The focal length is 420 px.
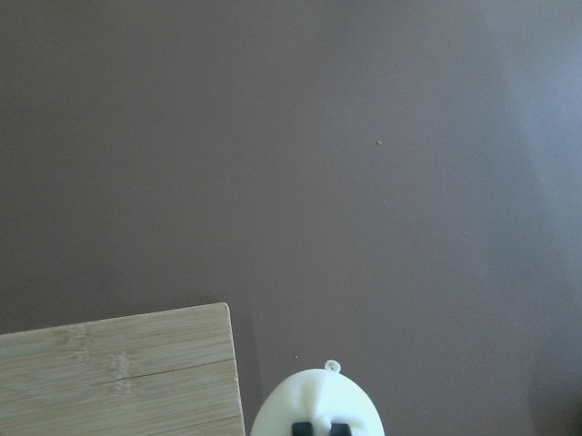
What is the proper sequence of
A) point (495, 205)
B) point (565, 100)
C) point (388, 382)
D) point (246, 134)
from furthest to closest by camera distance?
1. point (565, 100)
2. point (495, 205)
3. point (246, 134)
4. point (388, 382)

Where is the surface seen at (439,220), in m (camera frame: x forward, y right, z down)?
(0.326, 0.114, 0.000)

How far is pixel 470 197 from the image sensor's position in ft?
1.109

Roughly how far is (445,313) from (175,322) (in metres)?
0.187

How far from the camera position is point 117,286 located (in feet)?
0.858

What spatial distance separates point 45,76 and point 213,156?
0.412 feet

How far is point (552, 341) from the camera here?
0.318 meters

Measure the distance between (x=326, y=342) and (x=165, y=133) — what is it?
0.595ft

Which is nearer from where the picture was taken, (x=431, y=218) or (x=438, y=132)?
(x=431, y=218)

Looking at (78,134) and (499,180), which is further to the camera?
(499,180)

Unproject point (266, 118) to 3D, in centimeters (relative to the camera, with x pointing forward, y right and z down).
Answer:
(31.8, -1.8, -7.7)

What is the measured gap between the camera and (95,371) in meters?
0.236

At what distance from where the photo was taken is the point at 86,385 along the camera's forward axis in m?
0.233

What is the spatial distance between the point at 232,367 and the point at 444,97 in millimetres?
276

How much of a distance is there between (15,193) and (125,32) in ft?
0.462

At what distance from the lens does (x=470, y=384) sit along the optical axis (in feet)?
0.965

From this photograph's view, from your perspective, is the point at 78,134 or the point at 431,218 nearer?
the point at 78,134

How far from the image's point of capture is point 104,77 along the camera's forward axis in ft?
0.977

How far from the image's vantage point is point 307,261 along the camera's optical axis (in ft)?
0.963

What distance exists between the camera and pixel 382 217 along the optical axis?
0.316m

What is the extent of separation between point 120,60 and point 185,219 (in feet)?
0.420

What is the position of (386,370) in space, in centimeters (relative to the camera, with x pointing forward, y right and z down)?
(28.4, 6.4, 10.1)

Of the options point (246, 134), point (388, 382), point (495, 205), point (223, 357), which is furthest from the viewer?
point (495, 205)
